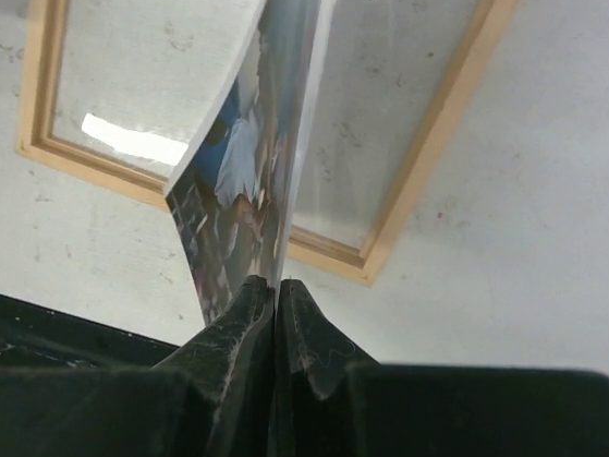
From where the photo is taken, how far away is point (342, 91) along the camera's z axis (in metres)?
0.373

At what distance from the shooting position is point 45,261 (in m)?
0.470

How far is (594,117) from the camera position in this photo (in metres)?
0.365

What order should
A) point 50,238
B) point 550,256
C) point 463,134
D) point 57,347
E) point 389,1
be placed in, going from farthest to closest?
point 57,347
point 50,238
point 550,256
point 463,134
point 389,1

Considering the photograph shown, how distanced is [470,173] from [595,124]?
0.318ft

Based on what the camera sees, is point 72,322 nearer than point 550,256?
No

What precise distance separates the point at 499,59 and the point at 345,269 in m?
0.206

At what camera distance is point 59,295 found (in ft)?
1.597

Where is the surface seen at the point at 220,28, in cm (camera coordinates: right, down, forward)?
(-6.5, -15.5, 36.1)

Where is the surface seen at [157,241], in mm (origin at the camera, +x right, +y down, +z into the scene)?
(-141, 12, 447)

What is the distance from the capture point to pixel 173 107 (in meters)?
0.391

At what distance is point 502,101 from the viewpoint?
0.366m

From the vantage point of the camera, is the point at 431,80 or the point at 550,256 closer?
the point at 431,80

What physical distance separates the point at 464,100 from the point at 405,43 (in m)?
0.061

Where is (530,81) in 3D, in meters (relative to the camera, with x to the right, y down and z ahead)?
(0.169, -0.110, 0.359)

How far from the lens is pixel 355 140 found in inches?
15.30

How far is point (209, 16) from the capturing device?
358 mm

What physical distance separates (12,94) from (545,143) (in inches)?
17.66

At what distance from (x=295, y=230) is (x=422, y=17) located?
0.199 m

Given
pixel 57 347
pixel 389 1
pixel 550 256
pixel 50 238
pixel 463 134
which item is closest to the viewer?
pixel 389 1

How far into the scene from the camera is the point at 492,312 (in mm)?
446

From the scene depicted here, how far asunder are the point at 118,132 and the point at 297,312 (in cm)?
35.7

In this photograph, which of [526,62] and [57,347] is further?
[57,347]
